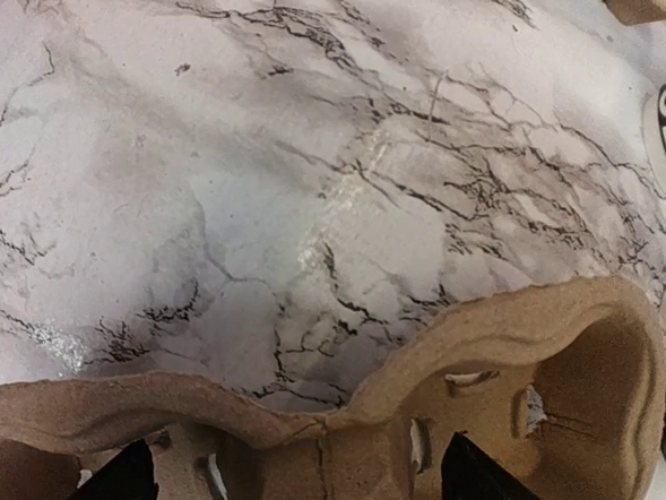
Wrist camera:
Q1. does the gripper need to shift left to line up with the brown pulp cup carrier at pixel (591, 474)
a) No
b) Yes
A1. a) No

